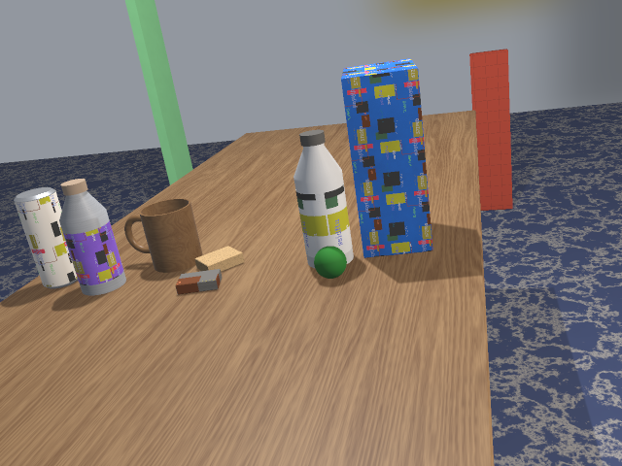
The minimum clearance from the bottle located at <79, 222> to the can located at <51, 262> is 0.9 in.
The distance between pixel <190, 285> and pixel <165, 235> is 3.8 in.
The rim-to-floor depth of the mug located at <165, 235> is 3.2 in.
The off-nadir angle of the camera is 69 deg.
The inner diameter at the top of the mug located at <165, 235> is 2.6 in.
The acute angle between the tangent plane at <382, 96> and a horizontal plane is 90 deg.
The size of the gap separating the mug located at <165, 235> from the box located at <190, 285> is 1.7 in.
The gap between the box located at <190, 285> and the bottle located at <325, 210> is 4.5 in.
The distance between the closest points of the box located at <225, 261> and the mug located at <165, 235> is 0.5 in.
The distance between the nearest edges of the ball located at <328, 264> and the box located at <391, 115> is 1.6 in.
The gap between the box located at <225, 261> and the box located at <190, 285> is 0.4 in.
